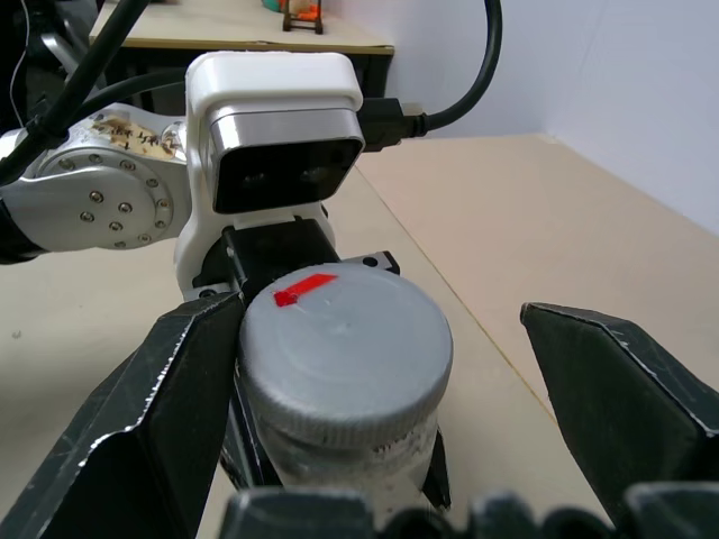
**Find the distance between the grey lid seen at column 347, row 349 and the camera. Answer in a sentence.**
Measured from the camera, the grey lid seen at column 347, row 349 is 91 mm away.

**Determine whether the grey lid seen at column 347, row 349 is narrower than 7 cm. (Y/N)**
Y

